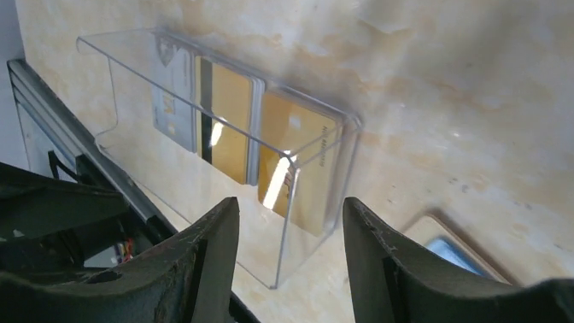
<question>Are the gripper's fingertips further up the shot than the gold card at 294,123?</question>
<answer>no</answer>
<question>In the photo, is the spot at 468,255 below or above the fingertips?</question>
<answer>below</answer>
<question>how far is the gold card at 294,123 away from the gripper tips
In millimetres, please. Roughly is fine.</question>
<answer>80 millimetres</answer>
